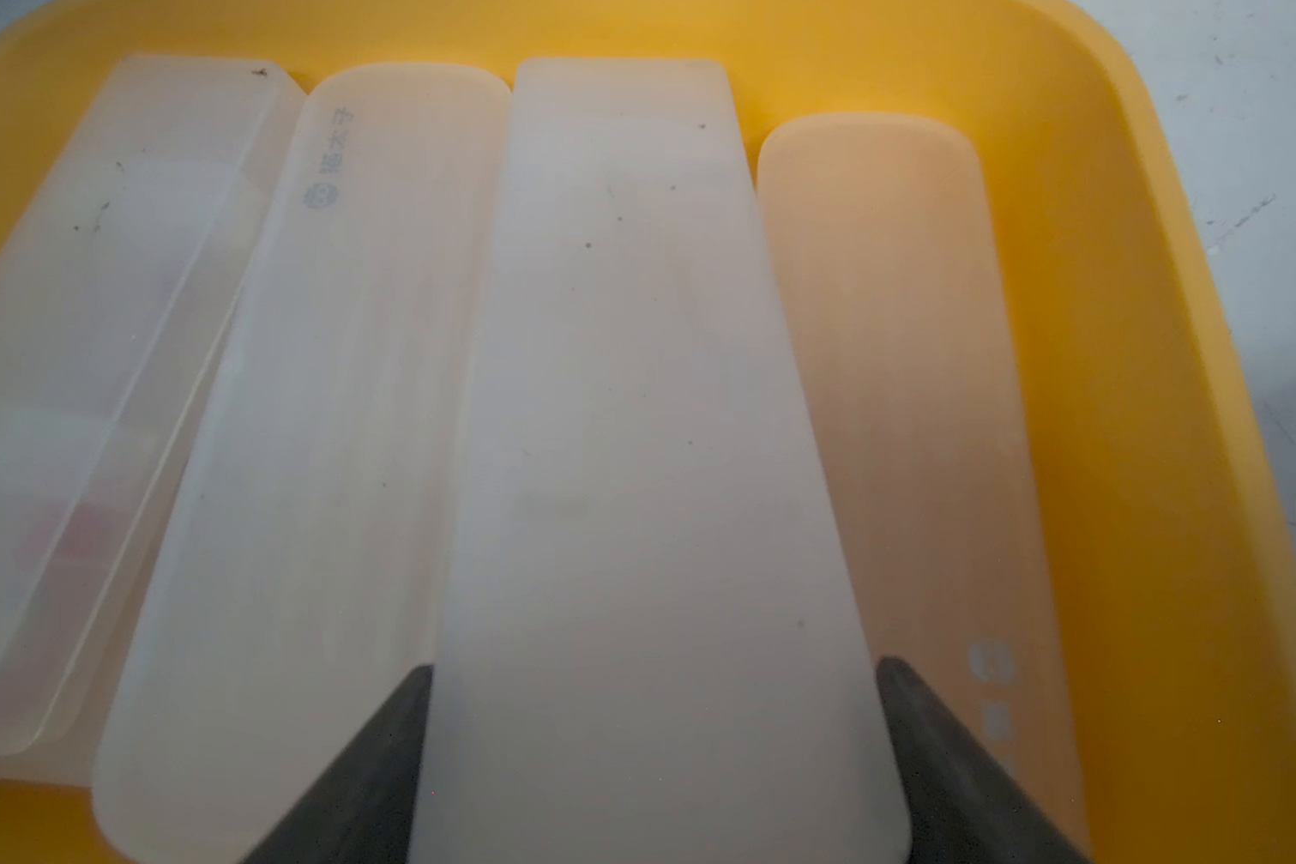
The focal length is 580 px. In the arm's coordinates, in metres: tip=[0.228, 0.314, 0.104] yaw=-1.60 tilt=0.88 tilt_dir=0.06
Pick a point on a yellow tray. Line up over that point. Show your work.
Yellow tray: at (1216, 771)
Going straight down, the gripper lands at: (674, 679)
Gap right in the picture ≈ 0.106 m
Gap up in the picture ≈ -0.013 m
Picture right, in the arm's axes = (cos(yaw), sin(yaw)) = (cos(-1.60), sin(-1.60)) = (-0.029, -1.000)
Picture up, in the arm's axes = (-sin(yaw), cos(yaw)) = (1.000, -0.029)
Move = gap right × picture right + gap up × picture up = 0.106 × (-0.029, -1.000) + (-0.013) × (1.000, -0.029) = (-0.016, -0.106) m
Target = tip + move = (0.228, 0.314) + (-0.016, -0.106) = (0.212, 0.208) m
Length of the move = √((-0.016)² + (-0.106)²) = 0.107 m
Lined up before moving (within 0.02 m)? 0.107 ≥ 0.02, so no
